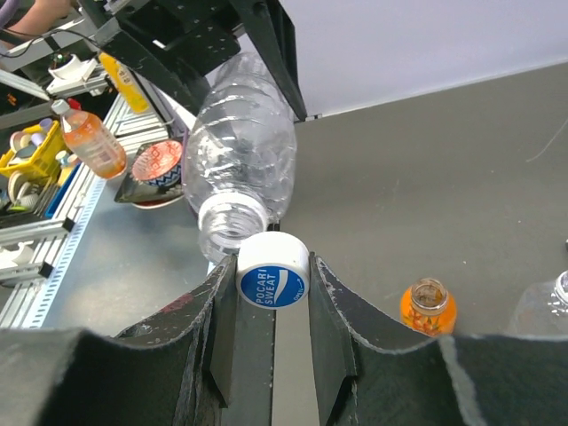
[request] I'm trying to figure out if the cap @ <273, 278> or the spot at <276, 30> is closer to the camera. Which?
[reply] the cap @ <273, 278>
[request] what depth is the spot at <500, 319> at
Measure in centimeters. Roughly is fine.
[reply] 44 centimeters
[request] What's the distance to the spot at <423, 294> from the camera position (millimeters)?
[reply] 385 millimeters
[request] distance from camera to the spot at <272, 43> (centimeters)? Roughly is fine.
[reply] 22 centimeters
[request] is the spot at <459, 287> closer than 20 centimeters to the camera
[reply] nope
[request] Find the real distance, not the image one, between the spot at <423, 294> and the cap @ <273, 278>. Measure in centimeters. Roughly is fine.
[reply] 31 centimeters
